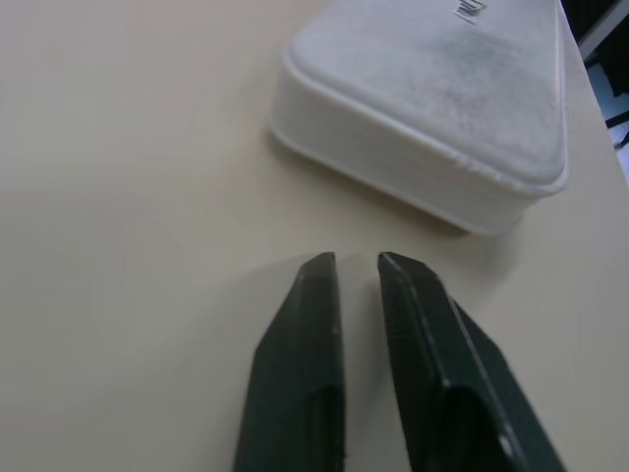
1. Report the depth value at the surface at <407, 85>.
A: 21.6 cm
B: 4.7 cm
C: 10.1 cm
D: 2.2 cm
C
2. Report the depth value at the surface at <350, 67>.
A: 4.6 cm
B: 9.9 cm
B
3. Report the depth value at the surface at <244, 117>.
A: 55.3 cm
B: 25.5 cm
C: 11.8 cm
C
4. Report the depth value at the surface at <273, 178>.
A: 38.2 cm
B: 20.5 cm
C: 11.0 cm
C
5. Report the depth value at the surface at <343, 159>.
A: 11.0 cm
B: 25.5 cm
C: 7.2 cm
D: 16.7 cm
A
